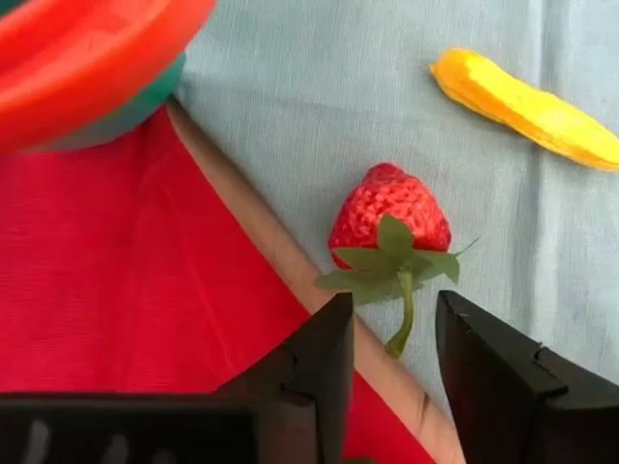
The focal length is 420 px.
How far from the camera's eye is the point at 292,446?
43mm

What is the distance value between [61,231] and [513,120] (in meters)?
0.133

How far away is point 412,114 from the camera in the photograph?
5.05 inches

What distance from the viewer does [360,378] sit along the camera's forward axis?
4.77 inches

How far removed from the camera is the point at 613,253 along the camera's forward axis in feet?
0.417

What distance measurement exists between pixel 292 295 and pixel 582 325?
0.093 metres

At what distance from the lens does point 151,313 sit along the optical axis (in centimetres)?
11.9

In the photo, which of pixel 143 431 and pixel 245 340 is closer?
pixel 143 431

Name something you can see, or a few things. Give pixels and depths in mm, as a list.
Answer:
- toy strawberry [390, 218]: 95 mm
- red cloth [83, 297]: 120 mm

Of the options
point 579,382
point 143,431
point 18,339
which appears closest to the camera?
point 143,431

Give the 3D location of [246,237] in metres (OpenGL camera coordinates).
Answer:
(-0.018, -0.002, -0.122)

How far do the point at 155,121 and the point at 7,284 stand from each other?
59 mm

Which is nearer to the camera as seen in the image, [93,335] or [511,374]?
[511,374]

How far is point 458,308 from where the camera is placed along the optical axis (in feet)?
0.288

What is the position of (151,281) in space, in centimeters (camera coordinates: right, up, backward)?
(-4.4, -1.4, -12.0)

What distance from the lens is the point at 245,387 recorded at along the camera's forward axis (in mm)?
59

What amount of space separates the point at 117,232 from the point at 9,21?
8.8 centimetres

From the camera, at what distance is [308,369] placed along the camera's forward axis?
0.208ft
